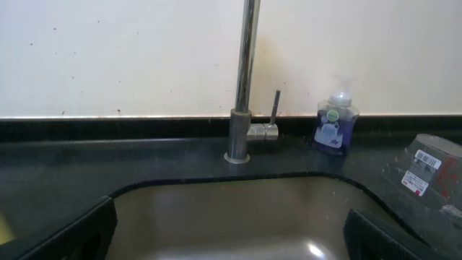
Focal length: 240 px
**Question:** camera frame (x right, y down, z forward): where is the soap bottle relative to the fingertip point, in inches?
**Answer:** (8.4, -2.6, 14.7)

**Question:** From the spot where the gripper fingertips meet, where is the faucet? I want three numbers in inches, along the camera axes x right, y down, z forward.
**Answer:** (1.1, -1.2, 12.7)

